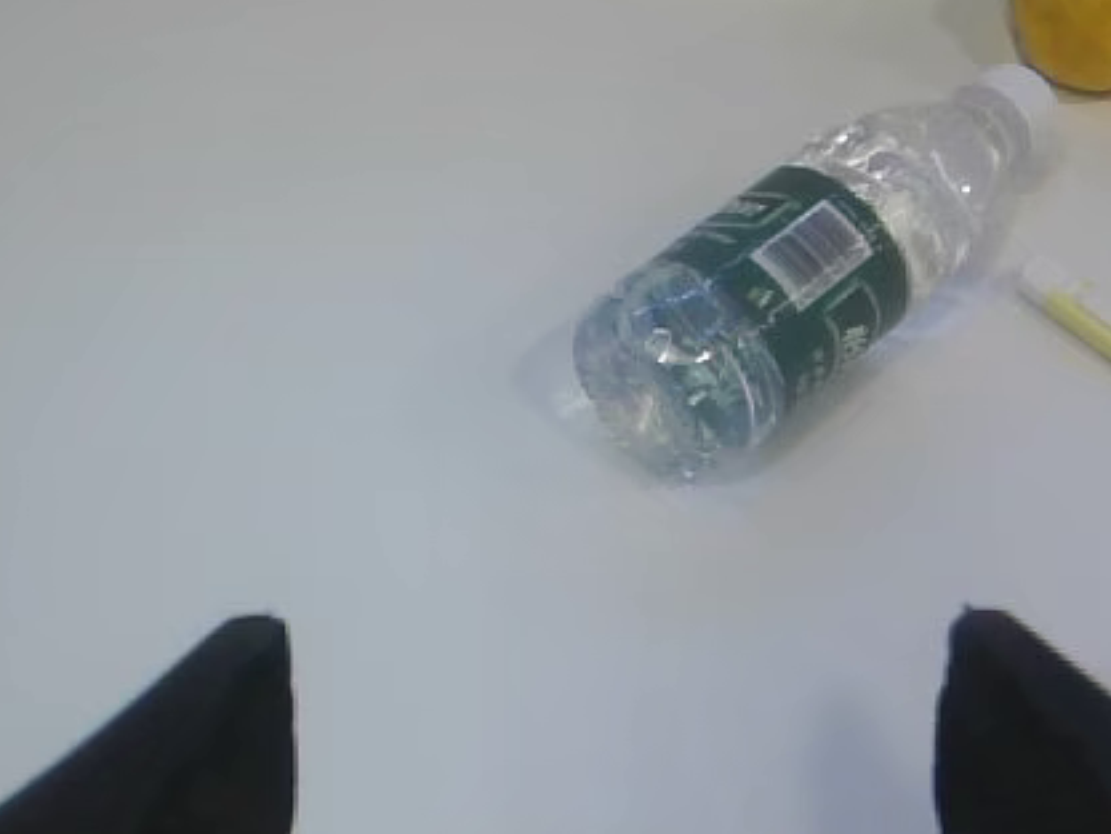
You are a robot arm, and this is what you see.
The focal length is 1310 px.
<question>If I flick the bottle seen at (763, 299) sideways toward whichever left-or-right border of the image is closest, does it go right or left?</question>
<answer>right</answer>
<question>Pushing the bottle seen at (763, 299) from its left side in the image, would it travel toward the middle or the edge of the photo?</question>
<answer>the edge</answer>
